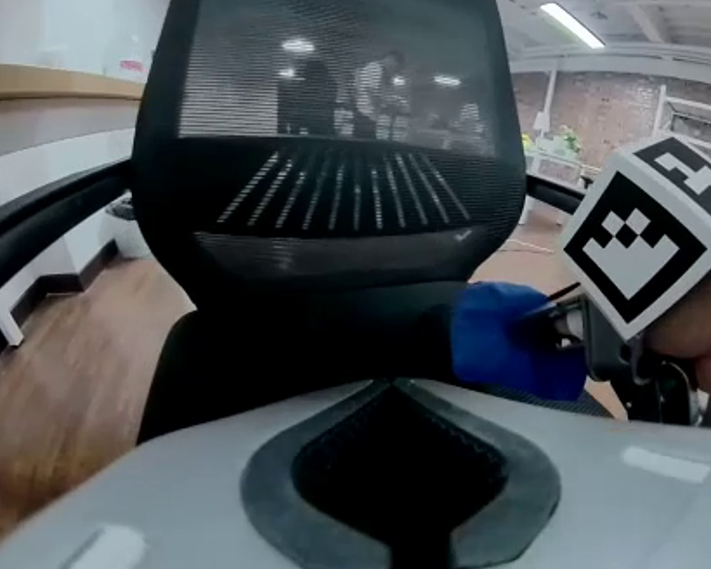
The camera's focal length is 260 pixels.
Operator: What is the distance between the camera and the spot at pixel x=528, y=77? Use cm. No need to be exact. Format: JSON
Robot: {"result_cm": 334}
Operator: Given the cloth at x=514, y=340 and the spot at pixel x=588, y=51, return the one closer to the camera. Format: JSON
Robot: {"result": "cloth at x=514, y=340"}
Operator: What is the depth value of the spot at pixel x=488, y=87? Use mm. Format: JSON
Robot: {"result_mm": 284}
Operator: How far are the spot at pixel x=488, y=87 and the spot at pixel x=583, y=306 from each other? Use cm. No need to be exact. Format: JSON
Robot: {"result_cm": 35}
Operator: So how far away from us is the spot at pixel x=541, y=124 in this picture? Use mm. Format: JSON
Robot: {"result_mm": 1993}
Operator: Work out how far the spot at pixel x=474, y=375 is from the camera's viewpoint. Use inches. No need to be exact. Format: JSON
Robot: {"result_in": 9}
